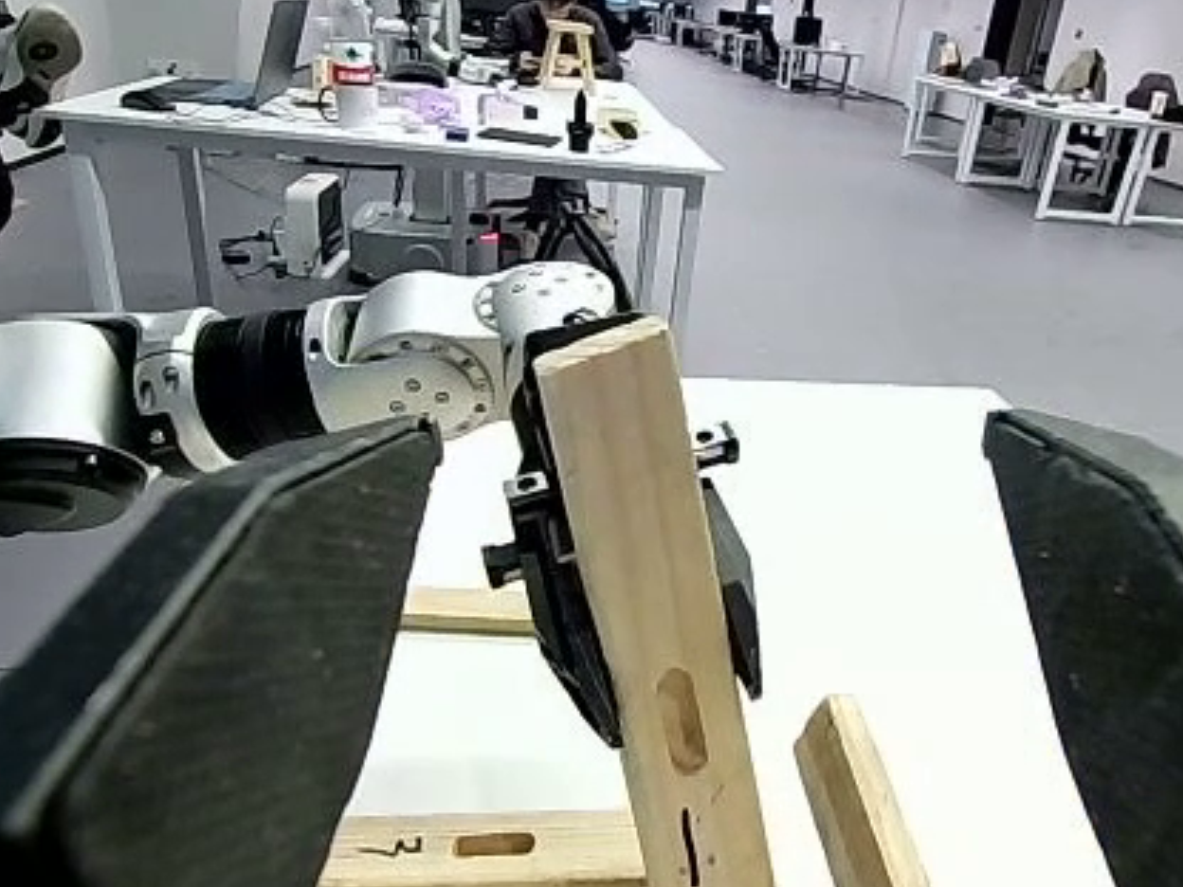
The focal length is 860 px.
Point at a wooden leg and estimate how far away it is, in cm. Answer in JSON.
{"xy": [612, 393], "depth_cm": 20.1}
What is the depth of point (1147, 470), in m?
0.073
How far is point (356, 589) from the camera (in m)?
0.082
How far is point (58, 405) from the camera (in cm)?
31.9
